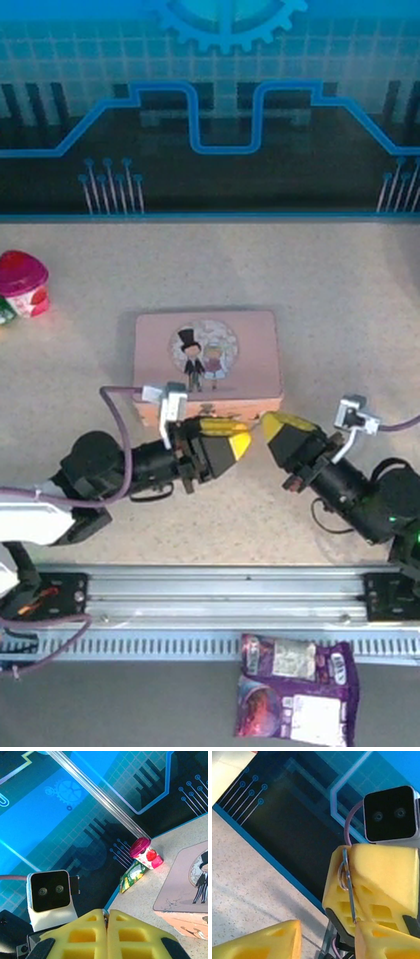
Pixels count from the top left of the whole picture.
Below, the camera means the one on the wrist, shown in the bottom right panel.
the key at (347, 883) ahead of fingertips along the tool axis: 2.0 cm
